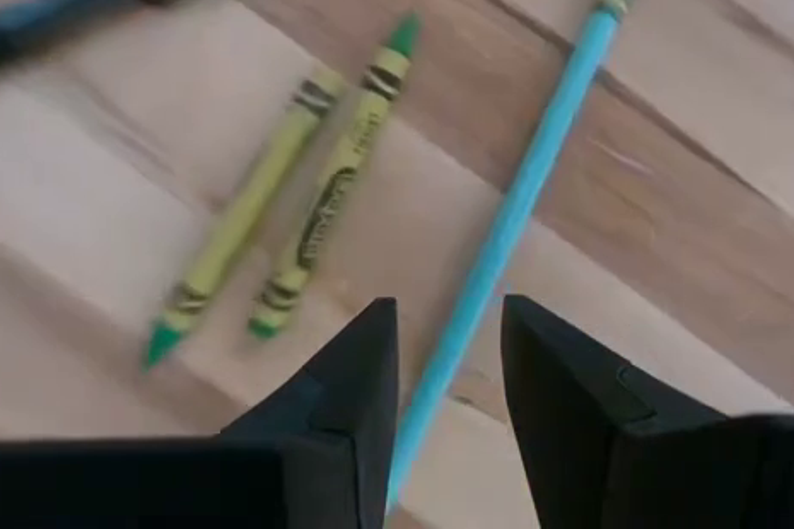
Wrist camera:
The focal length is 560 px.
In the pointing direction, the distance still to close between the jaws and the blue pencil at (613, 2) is 2.7 in.
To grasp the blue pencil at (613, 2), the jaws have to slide right.
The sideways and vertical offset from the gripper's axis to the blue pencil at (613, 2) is 2.0 in right and 2.3 in up.
